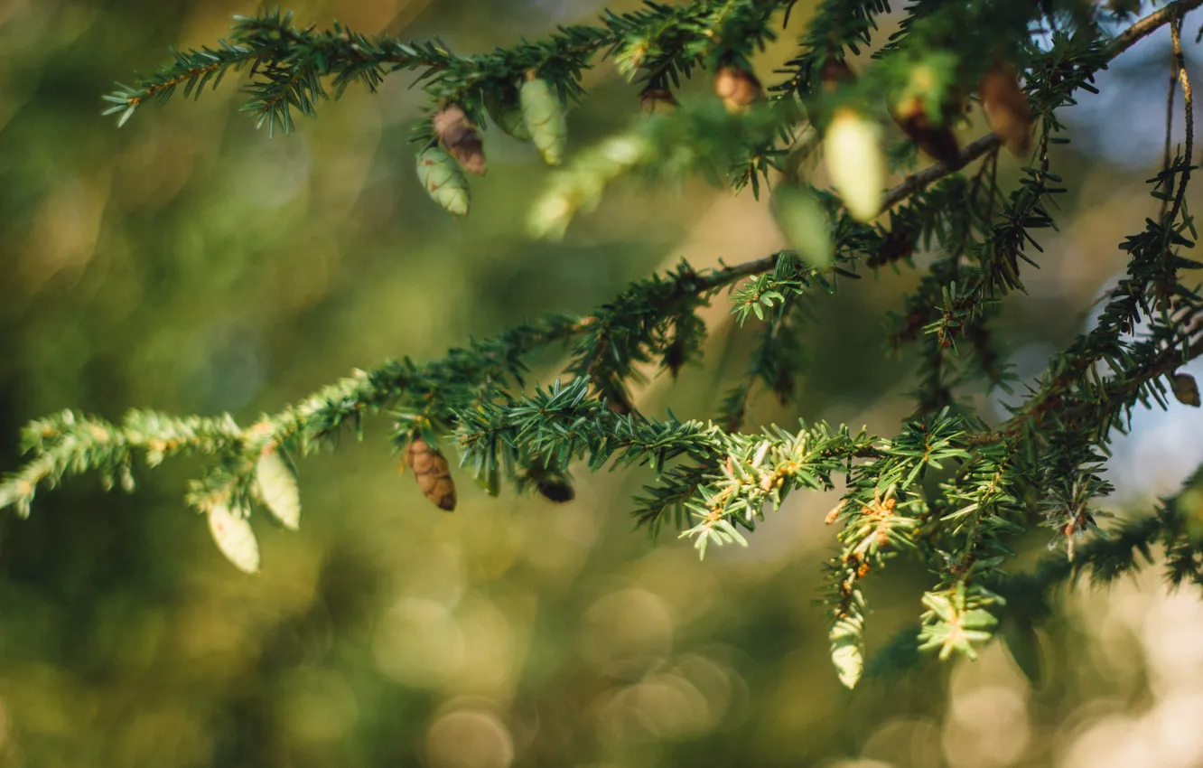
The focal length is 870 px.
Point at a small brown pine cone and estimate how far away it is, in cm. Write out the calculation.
Pixel: (1007, 108)
Opposite edges: (993, 68), (1024, 154)
Size in pixels = √((1024 − 993)² + (154 − 68)²) = 91 px
Real size ≈ 1.9 cm
Distance = focal length × real size ÷ size in pixels = 870 × 1.9 ÷ 91 = 18.2 cm
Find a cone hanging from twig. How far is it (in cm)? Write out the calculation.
Pixel: (855, 163)
Opposite edges: (844, 107), (868, 220)
Size in pixels = √((868 − 844)² + (220 − 107)²) = 116 px
Real size ≈ 2.1 cm
Distance = focal length × real size ÷ size in pixels = 870 × 2.1 ÷ 116 = 15.8 cm
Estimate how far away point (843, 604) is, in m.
0.23
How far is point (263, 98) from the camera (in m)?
0.24
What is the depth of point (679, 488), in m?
0.24
